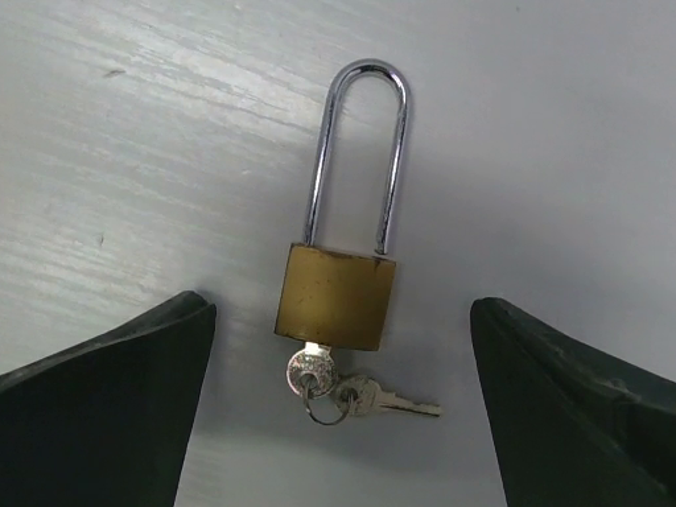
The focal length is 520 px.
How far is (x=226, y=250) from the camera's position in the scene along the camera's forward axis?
0.154m

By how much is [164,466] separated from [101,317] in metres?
0.060

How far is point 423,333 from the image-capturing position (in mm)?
161

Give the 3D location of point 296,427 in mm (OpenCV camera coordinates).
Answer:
(-13, 54, 164)

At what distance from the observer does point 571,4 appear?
0.483 feet

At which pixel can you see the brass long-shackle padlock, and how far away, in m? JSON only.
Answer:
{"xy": [337, 296], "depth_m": 0.147}

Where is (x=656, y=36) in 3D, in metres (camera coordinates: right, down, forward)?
(0.095, -0.065, 0.150)

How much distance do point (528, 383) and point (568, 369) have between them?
0.049 feet

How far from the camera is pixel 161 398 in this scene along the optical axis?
0.111m

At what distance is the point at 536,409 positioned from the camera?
9.8 cm

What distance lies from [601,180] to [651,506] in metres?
0.115

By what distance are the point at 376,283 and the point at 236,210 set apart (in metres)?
0.046

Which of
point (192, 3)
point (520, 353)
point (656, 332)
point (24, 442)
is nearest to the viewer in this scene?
point (24, 442)

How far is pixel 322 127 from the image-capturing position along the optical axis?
5.86 inches

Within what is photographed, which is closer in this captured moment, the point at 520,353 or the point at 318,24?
the point at 520,353

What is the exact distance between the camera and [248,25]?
0.474 feet

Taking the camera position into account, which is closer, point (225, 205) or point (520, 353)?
point (520, 353)

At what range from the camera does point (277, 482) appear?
0.546ft

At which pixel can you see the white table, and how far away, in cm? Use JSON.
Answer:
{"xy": [590, 87], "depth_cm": 15.1}
